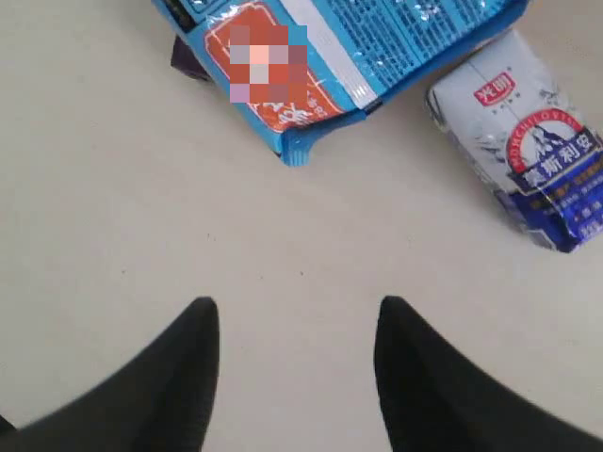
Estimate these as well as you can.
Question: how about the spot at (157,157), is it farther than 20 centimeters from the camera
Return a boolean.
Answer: true

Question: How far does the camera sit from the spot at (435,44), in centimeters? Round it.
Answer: 20 centimeters

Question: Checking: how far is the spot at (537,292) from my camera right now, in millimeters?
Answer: 259 millimeters

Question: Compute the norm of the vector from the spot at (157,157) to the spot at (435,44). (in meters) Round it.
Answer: 0.18 meters

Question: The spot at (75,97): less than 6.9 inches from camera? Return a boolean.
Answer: false

